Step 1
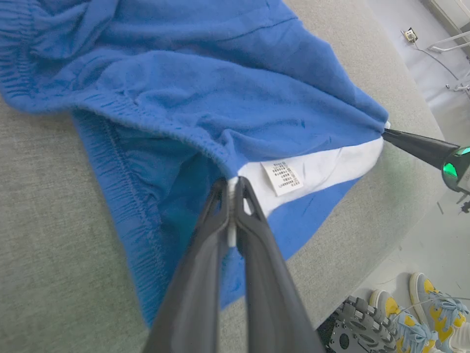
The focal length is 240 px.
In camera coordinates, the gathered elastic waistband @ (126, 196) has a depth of 12.6 centimeters.
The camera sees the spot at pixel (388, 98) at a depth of 35.4 centimeters.
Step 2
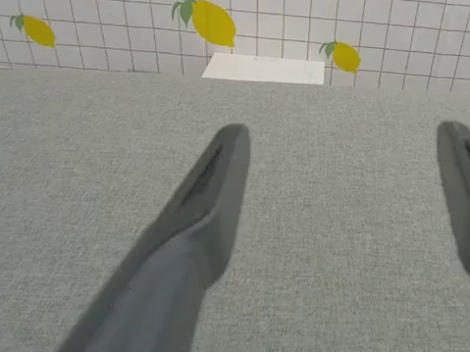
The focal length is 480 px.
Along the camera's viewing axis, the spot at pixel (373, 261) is 24.4 centimeters out.
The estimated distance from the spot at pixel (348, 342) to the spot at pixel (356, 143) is 15.0 centimeters.
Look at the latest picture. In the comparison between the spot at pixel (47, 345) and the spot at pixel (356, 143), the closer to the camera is the spot at pixel (47, 345).
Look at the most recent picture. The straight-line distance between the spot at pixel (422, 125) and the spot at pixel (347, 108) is 6.2 centimeters.
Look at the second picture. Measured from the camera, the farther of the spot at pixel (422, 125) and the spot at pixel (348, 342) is the spot at pixel (422, 125).
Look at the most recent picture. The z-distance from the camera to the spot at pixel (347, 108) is 37.4 centimeters.
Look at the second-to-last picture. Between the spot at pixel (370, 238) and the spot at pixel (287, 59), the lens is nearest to the spot at pixel (287, 59).
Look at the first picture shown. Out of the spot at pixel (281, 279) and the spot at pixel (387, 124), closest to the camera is the spot at pixel (281, 279).
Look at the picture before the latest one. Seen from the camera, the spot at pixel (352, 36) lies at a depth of 34.9 centimeters.
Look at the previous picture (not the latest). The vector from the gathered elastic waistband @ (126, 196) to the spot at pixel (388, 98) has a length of 38.7 centimeters.
